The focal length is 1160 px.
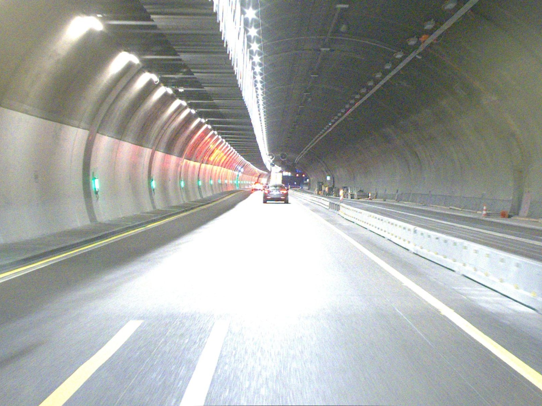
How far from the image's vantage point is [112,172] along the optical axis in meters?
41.8

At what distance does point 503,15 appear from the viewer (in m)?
36.5

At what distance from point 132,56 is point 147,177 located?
18449 mm

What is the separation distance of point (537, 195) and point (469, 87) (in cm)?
576

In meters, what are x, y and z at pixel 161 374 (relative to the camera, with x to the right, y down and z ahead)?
(-0.87, 1.35, 9.21)

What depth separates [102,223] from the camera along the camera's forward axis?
35739 millimetres

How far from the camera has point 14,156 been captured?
1046 inches

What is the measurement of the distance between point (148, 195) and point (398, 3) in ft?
53.3

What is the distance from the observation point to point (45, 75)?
27005mm

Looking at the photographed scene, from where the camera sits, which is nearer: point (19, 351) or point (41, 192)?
point (19, 351)

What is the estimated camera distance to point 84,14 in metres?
26.0

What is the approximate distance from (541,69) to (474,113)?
16.9 m

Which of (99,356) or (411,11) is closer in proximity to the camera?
(99,356)

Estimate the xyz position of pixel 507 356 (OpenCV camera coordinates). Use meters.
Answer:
(2.08, 1.34, 10.18)

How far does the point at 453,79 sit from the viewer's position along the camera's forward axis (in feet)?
175

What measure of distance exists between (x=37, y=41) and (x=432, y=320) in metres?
14.3

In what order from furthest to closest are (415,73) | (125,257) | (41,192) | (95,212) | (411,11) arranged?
(415,73) > (411,11) > (95,212) > (41,192) > (125,257)

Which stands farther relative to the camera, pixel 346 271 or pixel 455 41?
pixel 455 41

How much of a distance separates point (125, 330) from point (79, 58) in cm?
1809

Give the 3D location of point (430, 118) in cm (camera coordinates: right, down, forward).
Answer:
(951, -502, 6904)

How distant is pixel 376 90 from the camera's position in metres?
71.6

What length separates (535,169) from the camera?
48398mm

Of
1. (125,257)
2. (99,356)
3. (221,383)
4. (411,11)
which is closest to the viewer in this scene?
(221,383)
